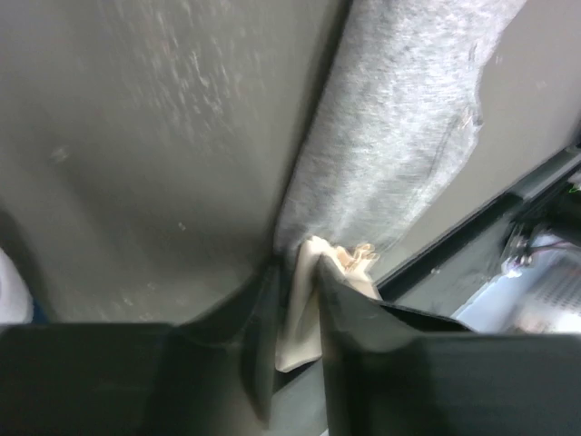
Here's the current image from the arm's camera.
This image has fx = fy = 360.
From the viewpoint of this photo, the spot at pixel [340, 242] is 15.5 centimeters away.
Relative to the camera, the spot at pixel [442, 115] sits at a depth of 14.4 centimeters.
Between the spot at pixel [527, 29] and the spot at pixel [470, 49], the one that comes first in depth is the spot at pixel [470, 49].
From the spot at pixel [470, 49] to the spot at pixel [340, 242] it is 9.0 centimeters.
Comparing the spot at pixel [183, 189] with the spot at pixel [118, 103], the object at greater depth is the spot at pixel [183, 189].
The spot at pixel [172, 20] sits 8.0 centimeters from the camera.
Measured point to point, the spot at pixel [183, 189] and the spot at pixel [118, 103] are 3.0 centimeters apart.
